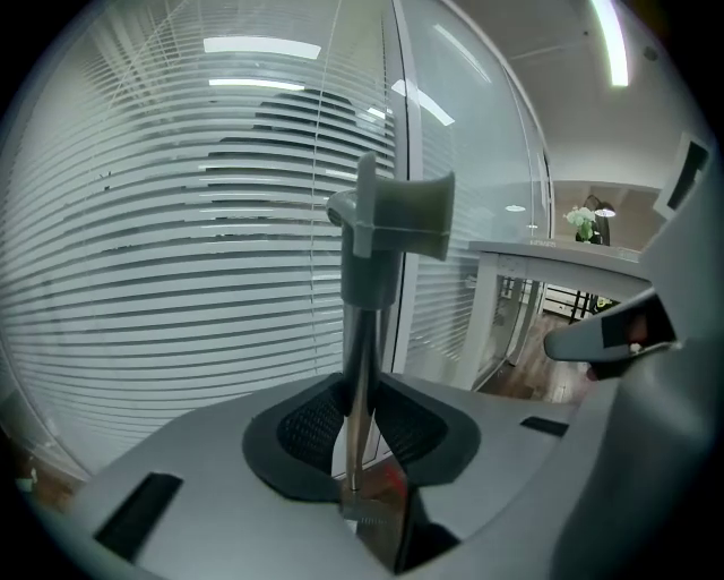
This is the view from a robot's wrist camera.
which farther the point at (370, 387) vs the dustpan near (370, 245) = the point at (370, 387)
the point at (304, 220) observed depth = 8.7 inches
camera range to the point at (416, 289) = 13.7 inches
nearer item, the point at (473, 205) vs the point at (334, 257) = the point at (334, 257)
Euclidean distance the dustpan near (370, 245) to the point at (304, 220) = 7.8 inches
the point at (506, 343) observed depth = 31.5 inches
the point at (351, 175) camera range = 9.3 inches
